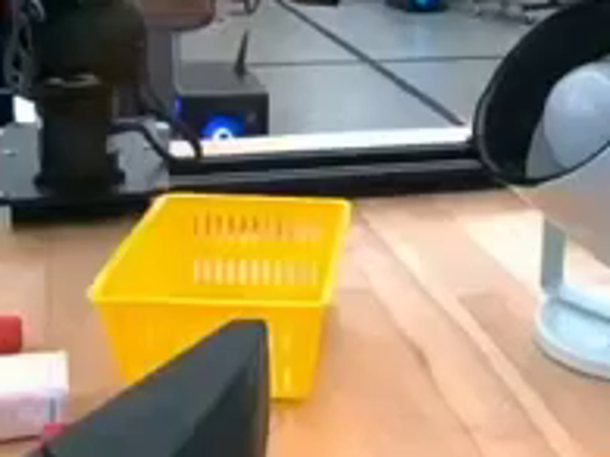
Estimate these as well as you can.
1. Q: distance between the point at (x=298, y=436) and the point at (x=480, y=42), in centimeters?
486.9 cm
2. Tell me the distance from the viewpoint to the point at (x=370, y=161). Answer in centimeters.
84.3 cm
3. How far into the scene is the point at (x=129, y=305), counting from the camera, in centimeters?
47.7 cm
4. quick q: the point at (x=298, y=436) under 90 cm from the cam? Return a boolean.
True
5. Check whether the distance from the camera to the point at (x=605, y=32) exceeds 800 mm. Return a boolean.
False
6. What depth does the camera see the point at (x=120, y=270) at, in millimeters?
524 mm
